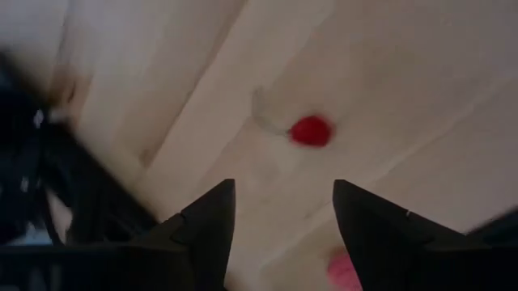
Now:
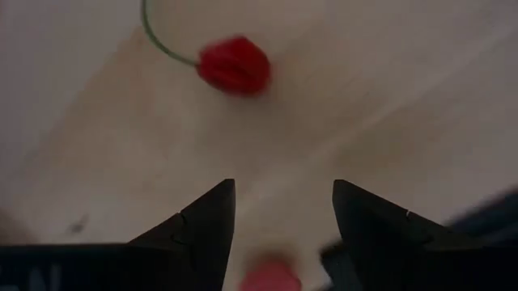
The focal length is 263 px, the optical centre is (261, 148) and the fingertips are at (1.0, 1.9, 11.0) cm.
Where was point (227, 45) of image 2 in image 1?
[303, 122]
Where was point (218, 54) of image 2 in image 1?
[297, 129]
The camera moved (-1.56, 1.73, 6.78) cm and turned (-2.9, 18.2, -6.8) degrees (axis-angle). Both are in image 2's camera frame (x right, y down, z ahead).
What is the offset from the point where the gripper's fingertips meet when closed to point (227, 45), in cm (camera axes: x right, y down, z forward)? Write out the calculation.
Same point in image 1: (303, 122)
Lens distortion: small
With the camera's turn undone = (303, 122) rotated by (2.9, -18.2, 6.8) degrees = (223, 109)
Disparity in y = 109 − 45 = 64 px
Pixels from centre = 109 − 148 = -39 px
Depth = (focal length × move down − pixels from centre × move ahead) ÷ disparity = (263 × 1.73 − (-39) × 6.78) ÷ 64 = (454.99 − (-264.42)) ÷ 64 = 719.41 ÷ 64 = 11.2 cm
Right of the camera = (x − centre x) × depth ÷ focal length = (227 − 261) × 11.2 ÷ 263 = -1.4 cm
Down from the camera = (y − centre y) × depth ÷ focal length = (45 − 148) × 11.2 ÷ 263 = -4.4 cm
From the fingertips = (right, down, depth) − fingertips = (-1.4, -4.4, 11.2) − (1.0, 1.9, 11.0) = (-2.4, -6.3, 0.2) cm
Would the fingertips close on that exact spot? no
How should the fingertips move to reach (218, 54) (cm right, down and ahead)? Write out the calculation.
Same point in image 1: (297, 129)
Lens distortion: small
With the camera's turn undone = (297, 129) rotated by (2.9, -18.2, 6.8) degrees = (216, 115)
Disparity in y = 115 − 54 = 61 px
Pixels from centre = 115 − 148 = -33 px
Depth = (focal length × move down − pixels from centre × move ahead) ÷ disparity = (263 × 1.73 − (-33) × 6.78) ÷ 61 = (454.99 − (-223.74)) ÷ 61 = 678.73 ÷ 61 = 11.1 cm
Right of the camera = (x − centre x) × depth ÷ focal length = (218 − 261) × 11.1 ÷ 263 = -1.8 cm
Down from the camera = (y − centre y) × depth ÷ focal length = (54 − 148) × 11.1 ÷ 263 = -4.0 cm
From the fingertips = (right, down, depth) − fingertips = (-1.8, -4.0, 11.1) − (1.0, 1.9, 11.0) = (-2.8, -5.9, 0.1) cm
Would the fingertips close on that exact spot? no
